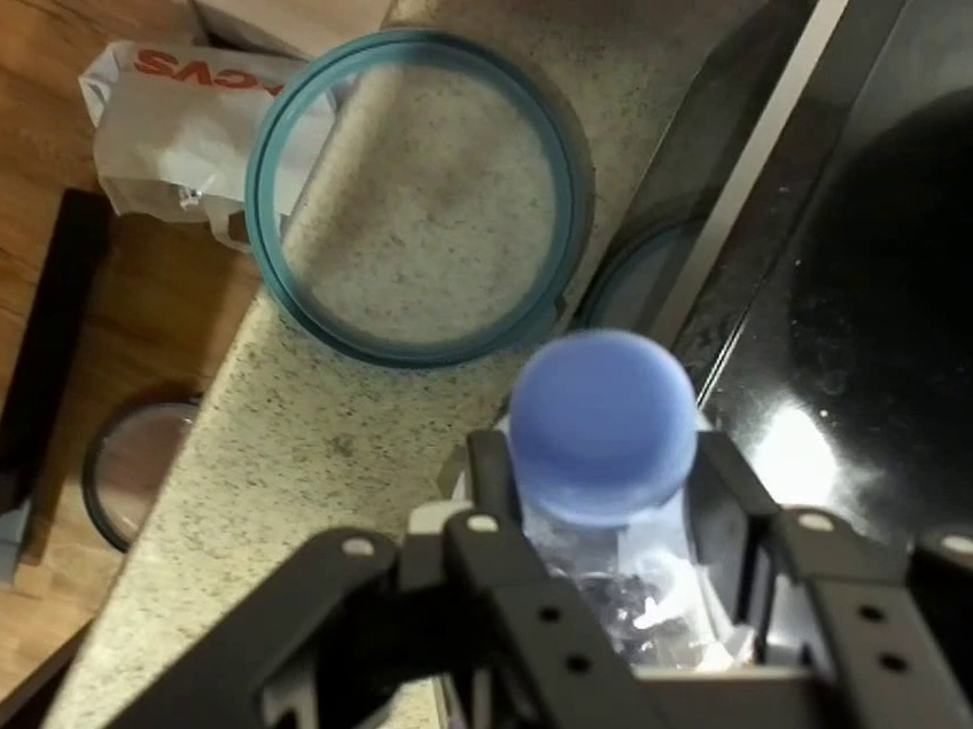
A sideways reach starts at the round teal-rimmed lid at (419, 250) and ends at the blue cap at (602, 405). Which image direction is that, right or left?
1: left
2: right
2
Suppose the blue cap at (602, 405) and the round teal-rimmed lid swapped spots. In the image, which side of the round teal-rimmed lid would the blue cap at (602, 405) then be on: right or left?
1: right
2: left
2
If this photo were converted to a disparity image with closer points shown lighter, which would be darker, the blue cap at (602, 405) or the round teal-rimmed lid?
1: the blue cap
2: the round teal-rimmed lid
2
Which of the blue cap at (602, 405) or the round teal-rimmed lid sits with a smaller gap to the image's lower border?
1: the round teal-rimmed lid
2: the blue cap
2
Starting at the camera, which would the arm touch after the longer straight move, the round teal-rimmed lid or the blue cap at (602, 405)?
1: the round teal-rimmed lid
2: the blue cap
1
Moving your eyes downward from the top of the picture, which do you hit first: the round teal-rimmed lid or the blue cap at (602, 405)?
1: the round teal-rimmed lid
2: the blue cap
1
